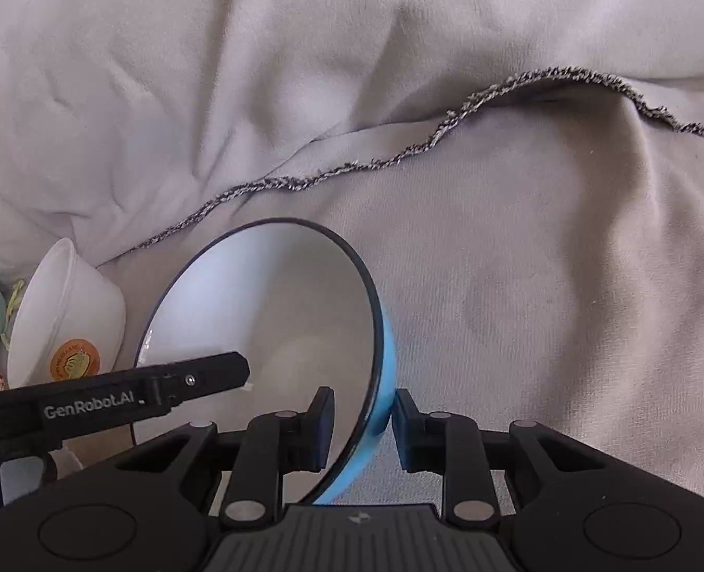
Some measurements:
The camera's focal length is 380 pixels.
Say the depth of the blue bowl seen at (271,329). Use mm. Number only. 166
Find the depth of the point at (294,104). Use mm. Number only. 262
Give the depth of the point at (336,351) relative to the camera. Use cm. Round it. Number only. 15
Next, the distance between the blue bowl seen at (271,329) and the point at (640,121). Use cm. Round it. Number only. 27
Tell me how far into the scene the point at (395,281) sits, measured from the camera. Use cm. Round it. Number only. 22
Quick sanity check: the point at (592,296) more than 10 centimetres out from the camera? yes
